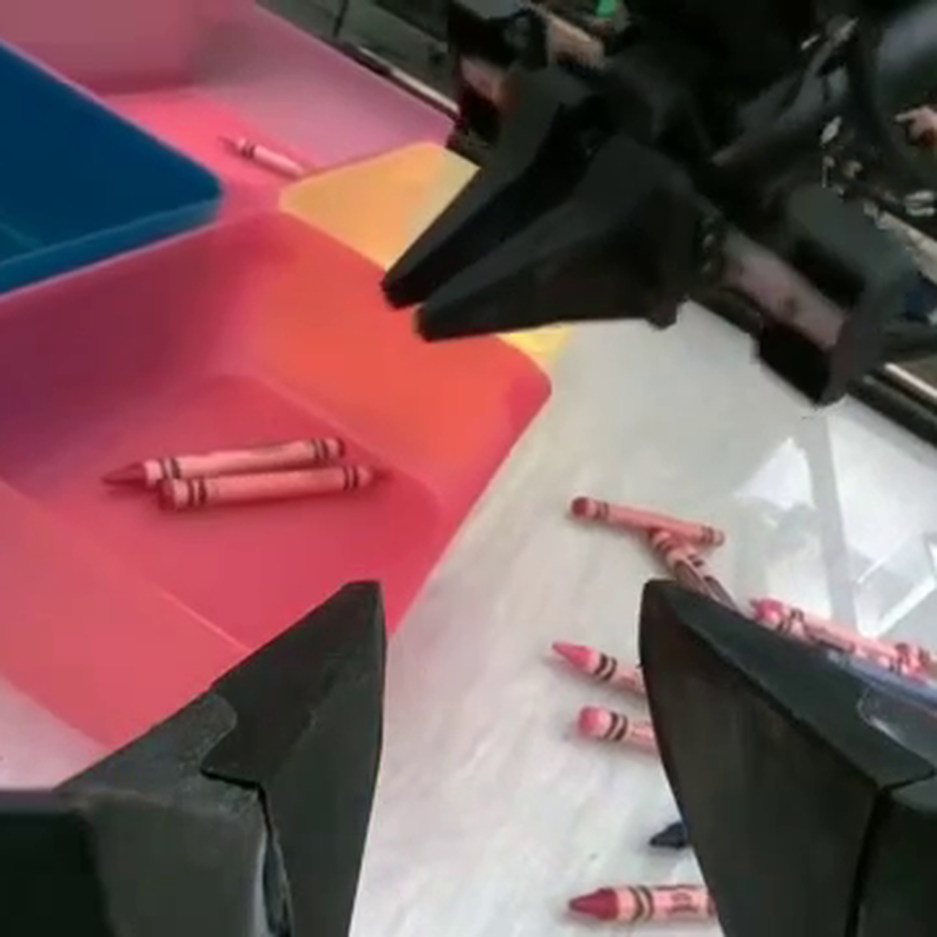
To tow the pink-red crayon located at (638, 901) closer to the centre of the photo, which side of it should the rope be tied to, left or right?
Left
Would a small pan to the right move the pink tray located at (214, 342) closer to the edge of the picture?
Yes
